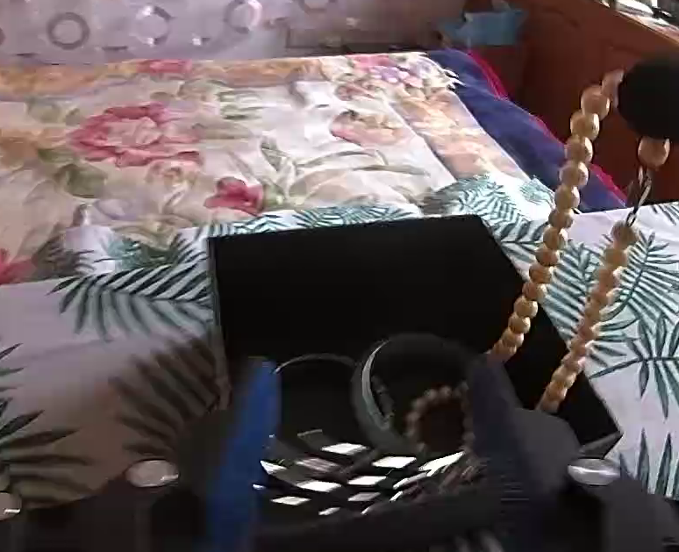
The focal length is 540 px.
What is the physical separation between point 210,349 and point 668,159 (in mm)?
1468

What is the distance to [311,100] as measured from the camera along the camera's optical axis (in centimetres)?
113.0

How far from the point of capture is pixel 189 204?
78.8 centimetres

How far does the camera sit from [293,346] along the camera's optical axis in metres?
0.246

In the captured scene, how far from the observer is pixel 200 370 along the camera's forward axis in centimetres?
23.8

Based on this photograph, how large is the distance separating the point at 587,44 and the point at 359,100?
874 mm

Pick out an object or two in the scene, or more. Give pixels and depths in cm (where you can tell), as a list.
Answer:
- cream beaded necklace (539, 271)
- black tray (350, 280): 24.1 cm

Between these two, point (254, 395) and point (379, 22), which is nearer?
point (254, 395)

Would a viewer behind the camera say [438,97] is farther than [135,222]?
Yes

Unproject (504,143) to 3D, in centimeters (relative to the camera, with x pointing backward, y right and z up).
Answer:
(-107.0, 34.6, 27.6)

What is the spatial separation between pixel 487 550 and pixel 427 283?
4.89 inches

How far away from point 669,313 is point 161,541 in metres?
0.319

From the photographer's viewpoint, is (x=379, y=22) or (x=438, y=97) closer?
(x=438, y=97)

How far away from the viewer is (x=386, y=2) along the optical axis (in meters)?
1.900

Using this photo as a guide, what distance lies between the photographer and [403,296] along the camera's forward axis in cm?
25.3

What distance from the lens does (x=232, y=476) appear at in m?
0.086

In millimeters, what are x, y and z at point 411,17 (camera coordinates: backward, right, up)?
(-1972, 282, 1030)

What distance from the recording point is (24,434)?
0.199 m
